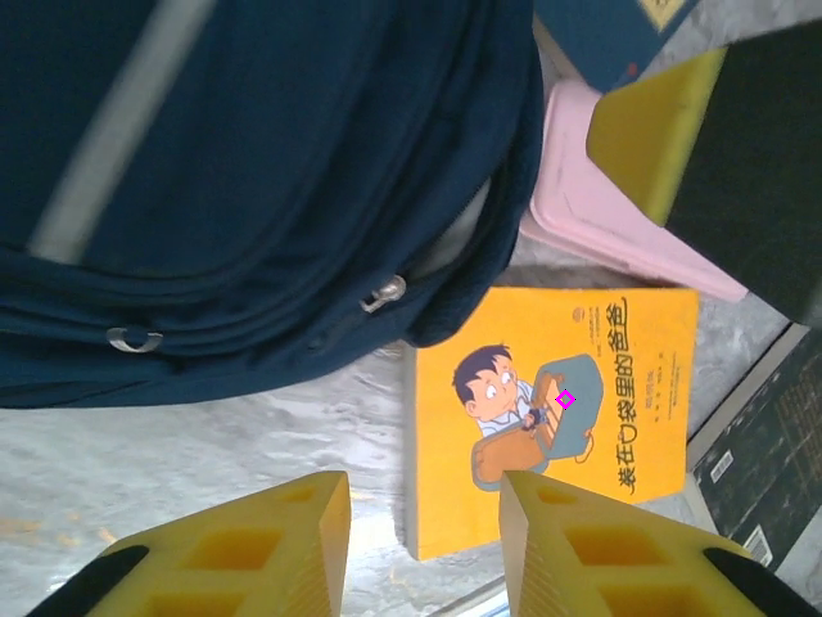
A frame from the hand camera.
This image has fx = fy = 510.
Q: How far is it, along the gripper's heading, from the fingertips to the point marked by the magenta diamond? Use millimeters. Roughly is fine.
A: 180 mm
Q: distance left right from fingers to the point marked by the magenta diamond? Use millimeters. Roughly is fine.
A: right by 90 mm
